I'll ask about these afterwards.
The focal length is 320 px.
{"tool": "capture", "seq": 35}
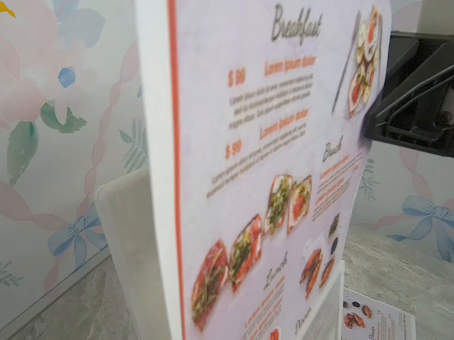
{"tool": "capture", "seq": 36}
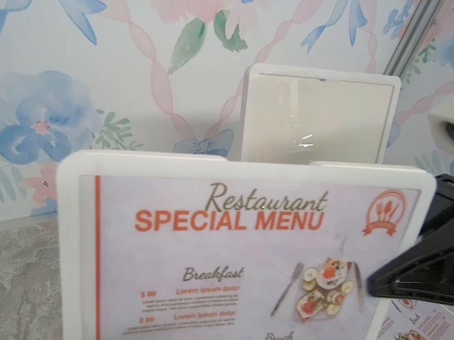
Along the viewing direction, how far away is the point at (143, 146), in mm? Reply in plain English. Looking through the camera, the point at (143, 146) is about 572 millimeters away.
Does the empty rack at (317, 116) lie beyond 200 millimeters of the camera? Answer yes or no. Yes.
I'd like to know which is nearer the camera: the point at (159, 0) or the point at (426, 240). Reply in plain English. In the depth comparison of the point at (159, 0) and the point at (426, 240), the closer one is the point at (426, 240).
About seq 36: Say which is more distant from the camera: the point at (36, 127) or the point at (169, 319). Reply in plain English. Checking the point at (36, 127) against the point at (169, 319), the farther from the camera turns out to be the point at (36, 127).
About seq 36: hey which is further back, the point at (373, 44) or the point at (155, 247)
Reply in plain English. Given the point at (373, 44) and the point at (155, 247), the farther one from the lens is the point at (373, 44).
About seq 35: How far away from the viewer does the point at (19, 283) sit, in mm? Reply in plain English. Seen from the camera, the point at (19, 283) lies at a depth of 478 millimeters.
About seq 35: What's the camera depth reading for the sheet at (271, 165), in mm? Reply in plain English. Seen from the camera, the sheet at (271, 165) lies at a depth of 120 millimeters.
